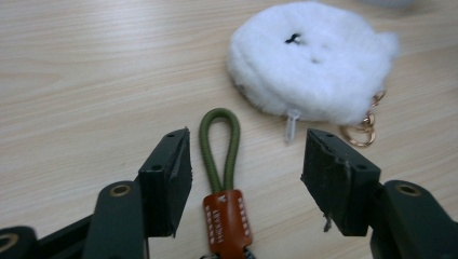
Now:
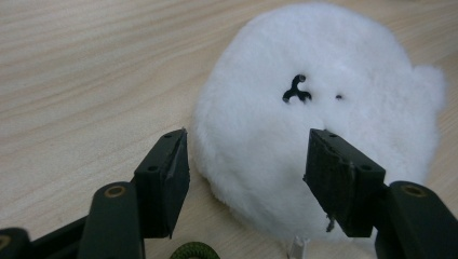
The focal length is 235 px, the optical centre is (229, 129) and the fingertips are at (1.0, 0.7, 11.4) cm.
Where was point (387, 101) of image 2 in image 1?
[356, 49]
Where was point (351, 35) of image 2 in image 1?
[333, 17]
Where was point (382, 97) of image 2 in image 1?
[353, 47]
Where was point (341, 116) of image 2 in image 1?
[325, 54]
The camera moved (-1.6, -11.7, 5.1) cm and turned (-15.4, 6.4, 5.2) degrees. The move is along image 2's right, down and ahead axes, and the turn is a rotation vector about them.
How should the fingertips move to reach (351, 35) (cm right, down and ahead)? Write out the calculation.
Match in image 1: (333, 17)
Lens distortion: small
Without the rotation = (333, 17) rotated by (15.4, -6.4, -5.2) degrees = (305, -77)
Disparity in y = -77 − 35 = -112 px
Pixels from centre = -77 − 129 = -206 px
Depth = (focal length × move down − pixels from centre × move ahead) / disparity = (235 × (-11.7) − (-206) × 5.1) / (-112) = (-2749.5 − (-1050.6)) / (-112) = -1698.9 / (-112) = 15.2 cm
Right of the camera ≈ 8.0 cm
Down from the camera ≈ -6.2 cm
Offset = (right, down, depth) − fingertips = (8.0, -6.2, 15.2) − (1.0, 0.7, 11.4) = (7.0, -6.9, 3.8) cm
Would the fingertips close on that exact spot? no
